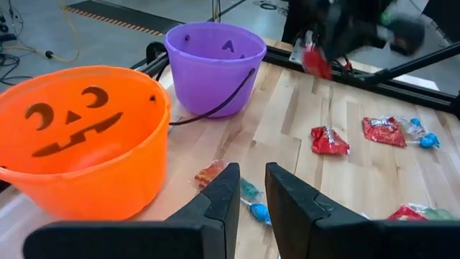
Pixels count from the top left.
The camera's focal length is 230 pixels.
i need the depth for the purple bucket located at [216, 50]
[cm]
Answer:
50.6
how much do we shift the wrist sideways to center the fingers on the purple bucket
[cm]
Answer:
left by 4.5
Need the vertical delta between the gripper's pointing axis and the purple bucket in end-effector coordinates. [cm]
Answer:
up by 4.8
